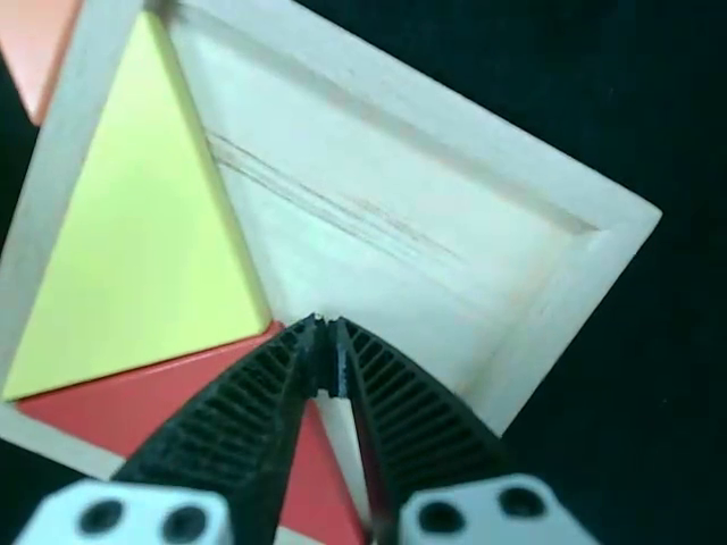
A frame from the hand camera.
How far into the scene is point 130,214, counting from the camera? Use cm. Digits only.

11.7

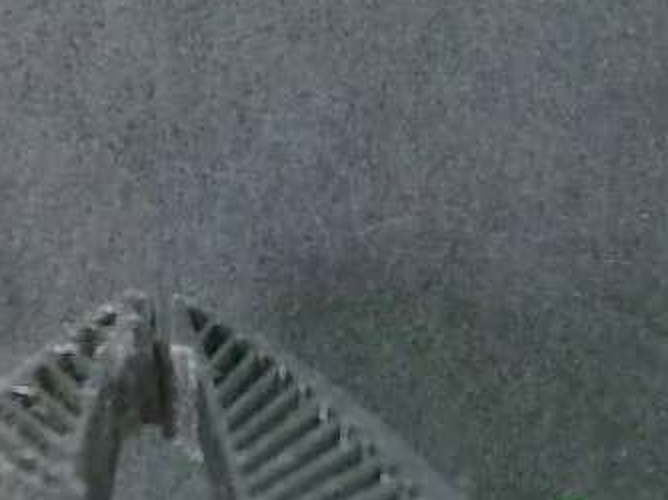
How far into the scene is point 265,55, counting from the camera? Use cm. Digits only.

16.8

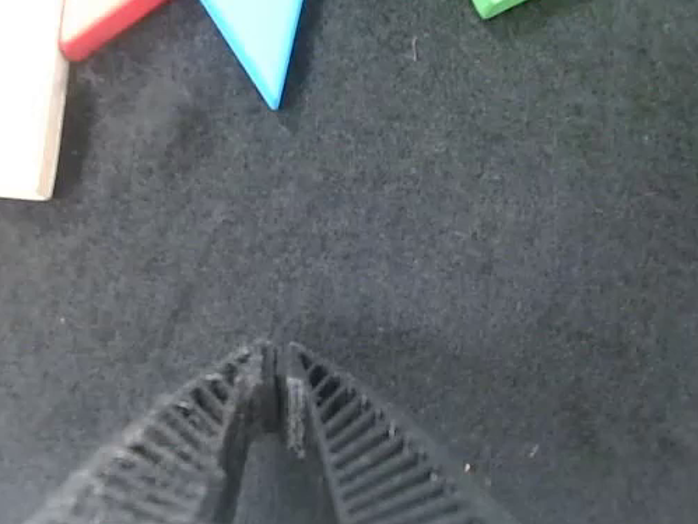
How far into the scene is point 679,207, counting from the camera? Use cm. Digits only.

15.4

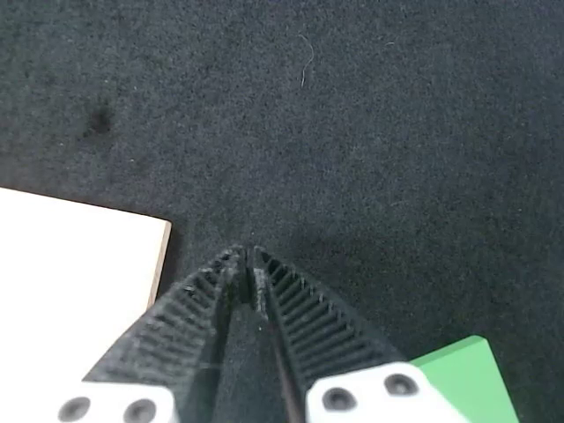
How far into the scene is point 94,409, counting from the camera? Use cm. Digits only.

7.2

